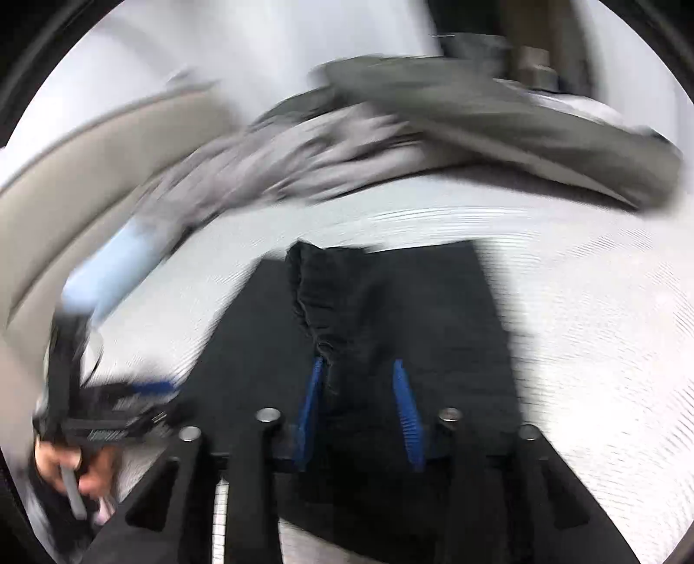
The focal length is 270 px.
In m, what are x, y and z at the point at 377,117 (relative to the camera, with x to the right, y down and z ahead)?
(0.056, -0.453, 0.573)

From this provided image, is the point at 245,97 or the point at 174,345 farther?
the point at 245,97

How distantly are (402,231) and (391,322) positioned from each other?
0.223 m

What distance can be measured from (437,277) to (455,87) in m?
0.438

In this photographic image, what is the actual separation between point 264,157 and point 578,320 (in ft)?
2.792

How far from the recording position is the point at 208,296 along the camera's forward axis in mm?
446

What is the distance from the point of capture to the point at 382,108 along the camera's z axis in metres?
0.541

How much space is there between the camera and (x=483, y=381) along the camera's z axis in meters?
0.195

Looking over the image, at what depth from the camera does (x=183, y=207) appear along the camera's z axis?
2.543 feet

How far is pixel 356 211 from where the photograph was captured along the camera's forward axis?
21.25 inches

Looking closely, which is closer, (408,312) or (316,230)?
(408,312)

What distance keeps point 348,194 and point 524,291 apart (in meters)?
0.496

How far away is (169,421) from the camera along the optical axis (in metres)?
0.209

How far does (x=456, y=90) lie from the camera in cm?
40.1

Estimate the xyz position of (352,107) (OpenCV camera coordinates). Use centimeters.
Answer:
(-0.9, -52.1, 61.0)

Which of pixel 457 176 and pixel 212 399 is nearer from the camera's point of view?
pixel 212 399

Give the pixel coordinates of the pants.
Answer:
[390,313]

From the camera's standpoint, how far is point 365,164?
61.7 centimetres
